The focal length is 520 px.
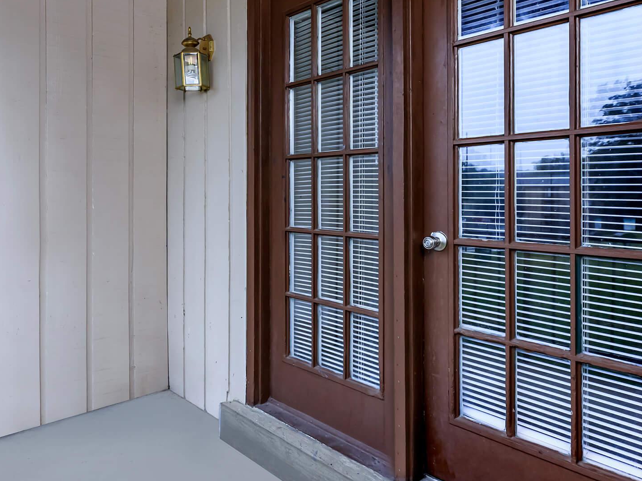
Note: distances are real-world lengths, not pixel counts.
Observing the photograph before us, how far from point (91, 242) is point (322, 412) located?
1.49m

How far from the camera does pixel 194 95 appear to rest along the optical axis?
2722 millimetres

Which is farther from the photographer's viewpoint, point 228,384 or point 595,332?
point 228,384

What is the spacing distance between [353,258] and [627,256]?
0.95m

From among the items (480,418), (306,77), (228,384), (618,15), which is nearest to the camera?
(618,15)

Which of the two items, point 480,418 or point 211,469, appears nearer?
point 480,418

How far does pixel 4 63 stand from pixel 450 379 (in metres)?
2.41

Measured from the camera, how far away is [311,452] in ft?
6.69

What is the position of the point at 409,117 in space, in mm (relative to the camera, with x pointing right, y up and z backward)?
(294, 414, -1740)

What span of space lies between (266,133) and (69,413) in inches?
69.4

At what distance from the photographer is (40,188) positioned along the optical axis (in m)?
2.53

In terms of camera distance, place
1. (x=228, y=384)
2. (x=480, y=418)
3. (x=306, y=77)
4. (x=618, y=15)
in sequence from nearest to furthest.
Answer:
(x=618, y=15) → (x=480, y=418) → (x=306, y=77) → (x=228, y=384)

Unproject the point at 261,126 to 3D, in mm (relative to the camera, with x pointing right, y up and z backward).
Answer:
(-277, 529, -2366)

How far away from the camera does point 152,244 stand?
9.65ft

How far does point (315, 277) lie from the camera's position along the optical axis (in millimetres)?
2219

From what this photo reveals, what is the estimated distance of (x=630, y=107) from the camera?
1.35 m

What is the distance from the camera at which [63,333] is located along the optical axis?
2653 mm

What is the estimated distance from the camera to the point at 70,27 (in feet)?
8.37

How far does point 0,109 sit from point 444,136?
2.07 meters

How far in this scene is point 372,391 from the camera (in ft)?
6.52

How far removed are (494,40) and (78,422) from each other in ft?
8.37

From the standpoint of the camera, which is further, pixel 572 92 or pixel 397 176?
pixel 397 176

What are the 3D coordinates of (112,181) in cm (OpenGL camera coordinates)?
(-114, 32, -276)
